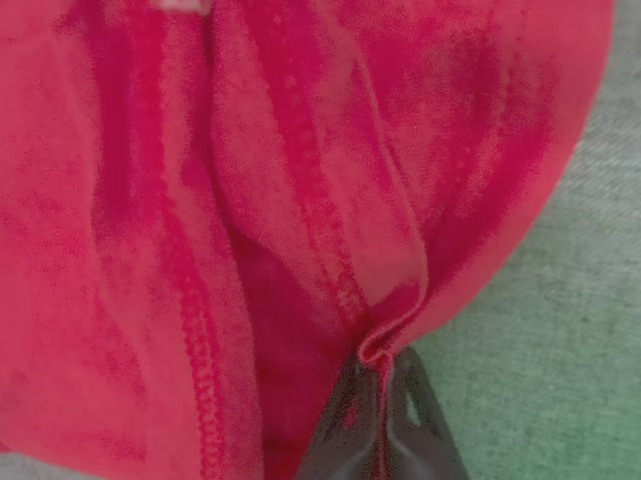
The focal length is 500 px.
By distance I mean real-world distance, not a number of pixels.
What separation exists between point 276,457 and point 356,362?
1.09 inches

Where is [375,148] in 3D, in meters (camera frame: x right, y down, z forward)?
(0.010, -0.017, 0.092)

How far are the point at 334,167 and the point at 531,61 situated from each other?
0.038 m

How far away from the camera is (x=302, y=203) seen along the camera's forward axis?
0.094 meters

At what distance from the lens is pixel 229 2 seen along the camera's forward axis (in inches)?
3.73

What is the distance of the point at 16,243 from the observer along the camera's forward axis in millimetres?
119

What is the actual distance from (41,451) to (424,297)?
101 mm

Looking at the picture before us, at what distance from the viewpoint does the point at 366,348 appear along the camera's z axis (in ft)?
0.308

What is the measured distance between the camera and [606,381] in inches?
3.37

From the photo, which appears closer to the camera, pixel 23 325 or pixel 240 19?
pixel 240 19

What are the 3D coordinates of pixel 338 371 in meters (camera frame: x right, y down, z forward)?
(0.004, 0.026, 0.098)

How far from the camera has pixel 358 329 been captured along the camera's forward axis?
0.315 feet

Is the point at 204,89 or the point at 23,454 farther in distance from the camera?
the point at 23,454

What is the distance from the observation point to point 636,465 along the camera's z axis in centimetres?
8.5

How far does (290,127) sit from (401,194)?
0.079ft

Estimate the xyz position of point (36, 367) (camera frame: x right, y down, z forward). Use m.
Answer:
(-0.065, 0.030, 0.118)

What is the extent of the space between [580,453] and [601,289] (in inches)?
1.28

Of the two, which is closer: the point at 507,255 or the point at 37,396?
the point at 507,255

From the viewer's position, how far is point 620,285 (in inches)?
3.29

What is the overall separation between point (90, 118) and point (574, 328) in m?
0.102

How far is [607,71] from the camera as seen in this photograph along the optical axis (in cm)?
8.2
